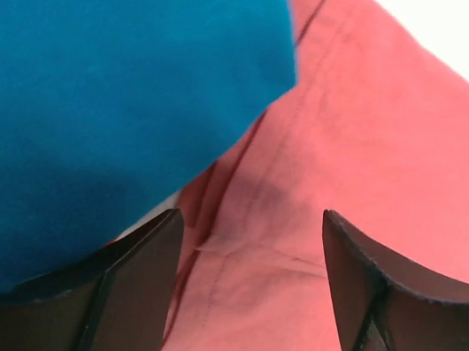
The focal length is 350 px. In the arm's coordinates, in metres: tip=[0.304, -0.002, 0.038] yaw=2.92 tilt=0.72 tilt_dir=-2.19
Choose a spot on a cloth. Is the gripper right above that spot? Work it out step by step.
Cloth: pixel (381, 139)
Going straight down, the gripper lands at: (235, 198)
Error right in the picture ~ 0.087 m
Error up in the picture ~ 0.027 m
Picture right, in the arm's axes = (cos(yaw), sin(yaw)) = (cos(2.92), sin(2.92)) = (-0.976, 0.220)
Picture up, in the arm's axes = (-sin(yaw), cos(yaw)) = (-0.220, -0.976)
Move = error right * picture right + error up * picture up = 0.087 * (-0.976, 0.220) + 0.027 * (-0.220, -0.976) = (-0.091, -0.007) m
Goal = tip + move = (0.304, -0.002) + (-0.091, -0.007) = (0.213, -0.009) m
Distance to move = sqrt((-0.091)**2 + (-0.007)**2) = 0.091 m
Lined up (within 0.02 m)? 0.091 >= 0.02, so no
